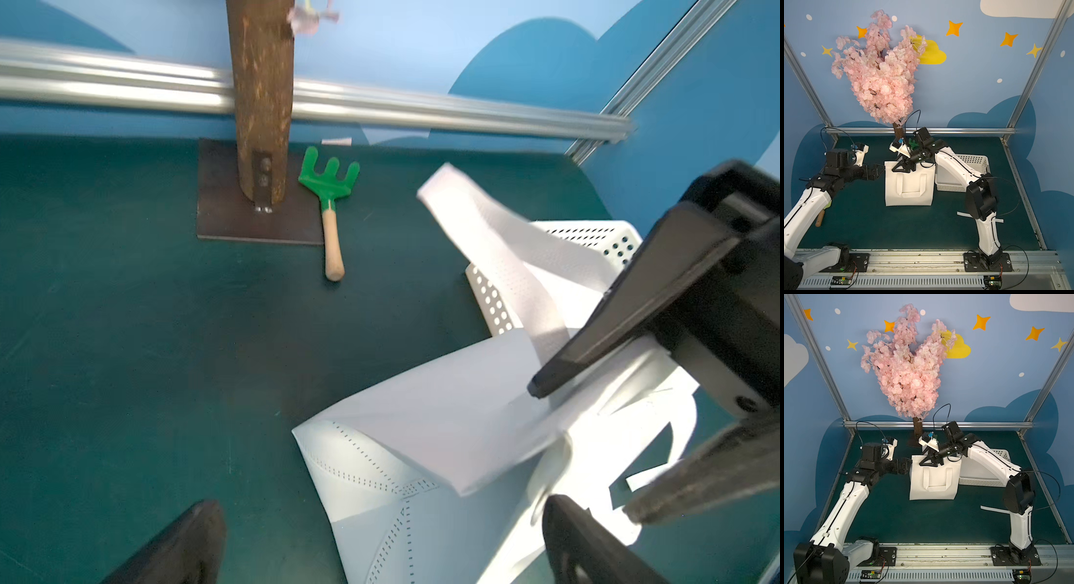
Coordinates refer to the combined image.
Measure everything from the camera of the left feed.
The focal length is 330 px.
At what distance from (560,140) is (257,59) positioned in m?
0.62

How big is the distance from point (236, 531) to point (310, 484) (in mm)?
62

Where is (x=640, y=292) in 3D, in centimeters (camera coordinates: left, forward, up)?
(-8.9, 11.8, 0.0)

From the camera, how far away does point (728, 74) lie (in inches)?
23.01

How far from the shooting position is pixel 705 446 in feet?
0.40

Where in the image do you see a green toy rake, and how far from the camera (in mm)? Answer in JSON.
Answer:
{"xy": [328, 187], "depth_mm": 418}

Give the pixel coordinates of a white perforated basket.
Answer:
(601, 243)

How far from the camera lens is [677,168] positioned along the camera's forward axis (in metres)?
0.65

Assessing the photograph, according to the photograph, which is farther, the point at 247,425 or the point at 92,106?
the point at 92,106

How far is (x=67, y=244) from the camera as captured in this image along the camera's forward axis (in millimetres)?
295

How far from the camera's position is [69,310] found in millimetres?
271

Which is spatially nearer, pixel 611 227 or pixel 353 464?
pixel 353 464

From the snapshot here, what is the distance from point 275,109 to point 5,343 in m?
0.28

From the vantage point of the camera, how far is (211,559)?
0.277 feet

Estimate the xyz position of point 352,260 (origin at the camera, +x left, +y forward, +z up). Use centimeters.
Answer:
(4.5, 39.4, 3.3)

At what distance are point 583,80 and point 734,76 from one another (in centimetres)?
22.9

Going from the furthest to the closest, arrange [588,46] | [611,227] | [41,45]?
[588,46]
[611,227]
[41,45]

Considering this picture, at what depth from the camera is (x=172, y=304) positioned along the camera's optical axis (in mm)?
302

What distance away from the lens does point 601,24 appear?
0.55 metres

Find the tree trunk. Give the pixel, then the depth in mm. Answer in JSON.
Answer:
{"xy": [263, 102], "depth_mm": 289}
